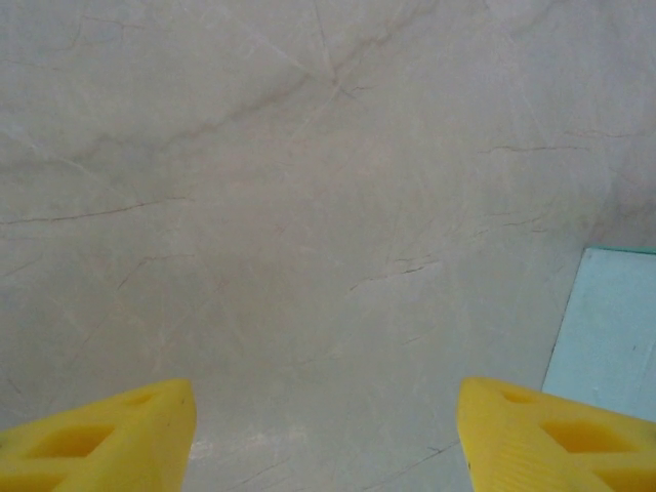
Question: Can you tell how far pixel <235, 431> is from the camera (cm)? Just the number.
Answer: 12.5

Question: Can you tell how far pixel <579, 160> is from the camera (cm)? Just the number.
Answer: 18.8

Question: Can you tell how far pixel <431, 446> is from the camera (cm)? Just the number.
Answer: 16.4

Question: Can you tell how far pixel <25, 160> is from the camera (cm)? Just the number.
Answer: 9.4

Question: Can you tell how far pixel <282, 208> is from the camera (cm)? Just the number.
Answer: 12.4

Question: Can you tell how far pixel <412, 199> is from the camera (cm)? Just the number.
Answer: 14.6

